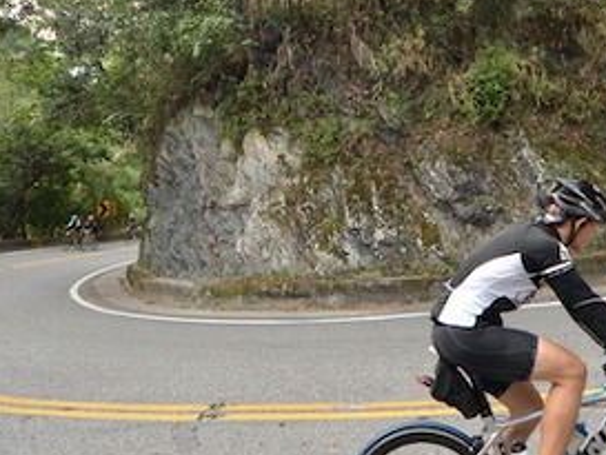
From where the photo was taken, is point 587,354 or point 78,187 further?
point 78,187

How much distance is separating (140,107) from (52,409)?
9820 millimetres

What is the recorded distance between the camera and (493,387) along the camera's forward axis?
10.1ft

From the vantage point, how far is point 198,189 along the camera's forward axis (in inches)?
527

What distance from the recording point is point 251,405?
19.0 feet

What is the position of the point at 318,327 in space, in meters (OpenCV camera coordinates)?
(0.26, 1.20, 8.77)

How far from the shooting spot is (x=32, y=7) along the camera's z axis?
1480 centimetres

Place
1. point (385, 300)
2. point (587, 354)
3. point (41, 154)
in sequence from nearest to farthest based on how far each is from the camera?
point (587, 354) < point (385, 300) < point (41, 154)

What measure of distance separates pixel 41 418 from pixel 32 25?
1061 cm

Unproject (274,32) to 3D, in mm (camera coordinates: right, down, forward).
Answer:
(-509, -3804, 12529)

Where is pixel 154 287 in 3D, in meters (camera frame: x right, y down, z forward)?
(-2.66, 0.99, 13.09)

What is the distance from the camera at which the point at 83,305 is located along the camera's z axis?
12824mm

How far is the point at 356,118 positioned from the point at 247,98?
2246mm

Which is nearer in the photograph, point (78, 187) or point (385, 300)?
point (385, 300)

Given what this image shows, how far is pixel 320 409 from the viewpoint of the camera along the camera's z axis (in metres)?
5.48

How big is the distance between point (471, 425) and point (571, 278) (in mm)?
2758

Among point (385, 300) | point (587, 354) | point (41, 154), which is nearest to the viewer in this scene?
point (587, 354)

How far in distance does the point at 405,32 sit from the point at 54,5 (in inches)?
269

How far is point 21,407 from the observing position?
631 cm

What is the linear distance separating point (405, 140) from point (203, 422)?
7.12m

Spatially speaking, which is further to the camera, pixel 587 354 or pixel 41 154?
pixel 41 154

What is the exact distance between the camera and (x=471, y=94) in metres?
11.0

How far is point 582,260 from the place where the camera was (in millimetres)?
9357
